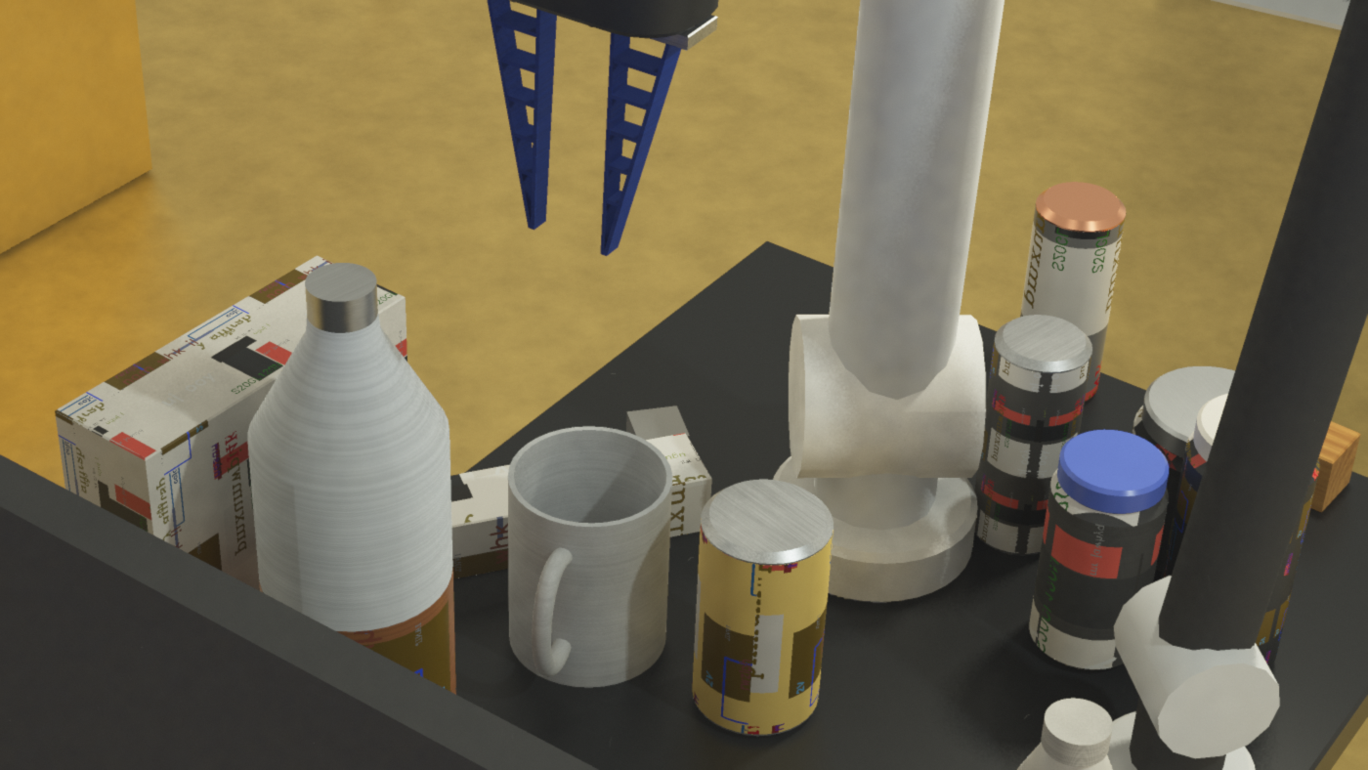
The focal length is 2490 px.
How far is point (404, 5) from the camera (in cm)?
325.2
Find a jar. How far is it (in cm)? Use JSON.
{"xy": [1097, 544], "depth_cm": 127.4}
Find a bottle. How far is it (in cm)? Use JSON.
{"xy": [357, 484], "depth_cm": 105.7}
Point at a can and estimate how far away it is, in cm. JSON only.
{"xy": [761, 606], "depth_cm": 122.4}
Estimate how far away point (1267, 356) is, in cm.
107.4
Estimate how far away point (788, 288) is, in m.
1.624
